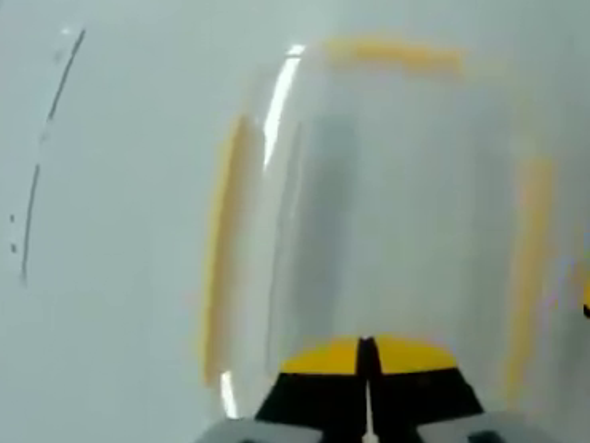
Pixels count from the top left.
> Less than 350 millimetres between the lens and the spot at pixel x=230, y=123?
Yep.
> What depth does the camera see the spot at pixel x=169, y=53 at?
About 252 millimetres from the camera.
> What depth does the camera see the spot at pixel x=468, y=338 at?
Depth: 182 millimetres.
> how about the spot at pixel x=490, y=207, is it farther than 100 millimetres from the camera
Yep.
